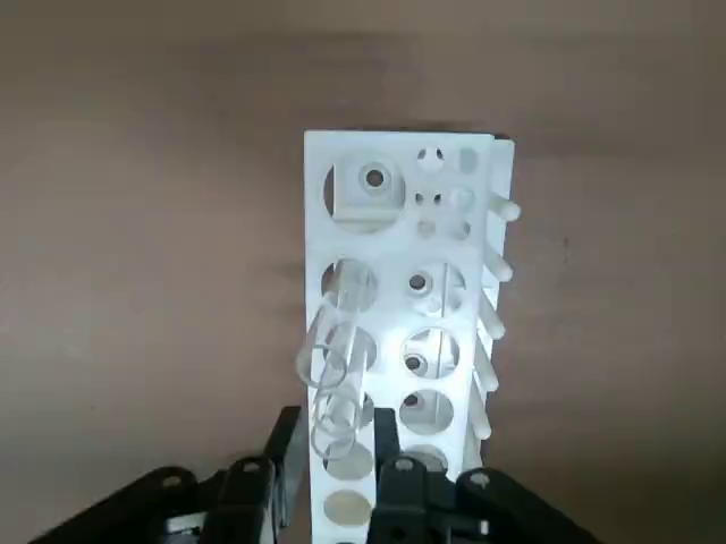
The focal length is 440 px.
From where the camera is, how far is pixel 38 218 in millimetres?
271

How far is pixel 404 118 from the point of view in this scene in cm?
24.2

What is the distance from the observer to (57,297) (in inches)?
11.26

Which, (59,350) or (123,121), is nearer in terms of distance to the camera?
(123,121)

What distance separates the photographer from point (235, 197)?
0.854 feet

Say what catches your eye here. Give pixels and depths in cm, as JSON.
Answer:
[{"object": "test tube rack", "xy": [320, 489], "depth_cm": 20.2}]

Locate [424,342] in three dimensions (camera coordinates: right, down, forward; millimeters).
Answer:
(25, 29, 184)

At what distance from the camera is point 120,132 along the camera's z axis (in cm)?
25.3

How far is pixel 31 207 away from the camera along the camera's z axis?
10.62 inches

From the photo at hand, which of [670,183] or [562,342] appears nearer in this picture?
[670,183]

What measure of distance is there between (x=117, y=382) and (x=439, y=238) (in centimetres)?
25.7

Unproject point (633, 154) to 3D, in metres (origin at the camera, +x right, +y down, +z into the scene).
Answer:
(0.149, -0.066, 0.241)

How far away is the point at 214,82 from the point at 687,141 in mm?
262

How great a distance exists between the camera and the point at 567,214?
0.25 meters

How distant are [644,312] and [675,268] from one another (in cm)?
3.1

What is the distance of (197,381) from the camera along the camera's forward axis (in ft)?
0.97

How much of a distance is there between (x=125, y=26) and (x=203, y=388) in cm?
22.2

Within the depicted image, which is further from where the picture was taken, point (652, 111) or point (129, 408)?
point (129, 408)
